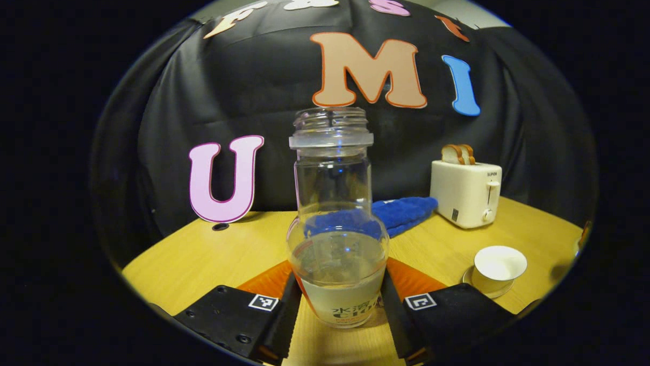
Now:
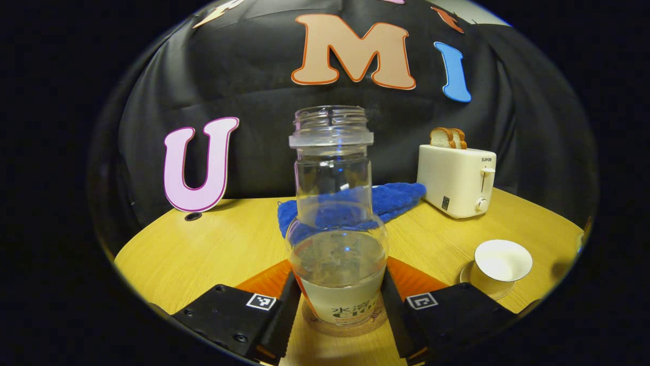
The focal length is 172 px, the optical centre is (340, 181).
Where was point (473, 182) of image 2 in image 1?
[480, 195]
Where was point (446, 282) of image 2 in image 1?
[447, 283]
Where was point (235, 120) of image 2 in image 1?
[260, 138]
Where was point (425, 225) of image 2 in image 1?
[436, 235]
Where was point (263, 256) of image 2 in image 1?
hidden
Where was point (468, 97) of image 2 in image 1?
[476, 111]
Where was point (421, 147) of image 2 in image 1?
[433, 163]
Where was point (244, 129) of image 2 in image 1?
[268, 147]
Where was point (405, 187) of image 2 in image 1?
[418, 201]
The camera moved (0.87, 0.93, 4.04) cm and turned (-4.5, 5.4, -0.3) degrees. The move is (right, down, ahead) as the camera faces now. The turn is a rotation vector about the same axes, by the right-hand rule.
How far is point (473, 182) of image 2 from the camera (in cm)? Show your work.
Match in image 1: (480, 195)
Lens distortion: too large to triangulate
Depth by eye ~ 25.6 cm
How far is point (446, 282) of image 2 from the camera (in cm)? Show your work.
Match in image 1: (447, 283)
Lens distortion: too large to triangulate
Depth by eye ~ 14.0 cm
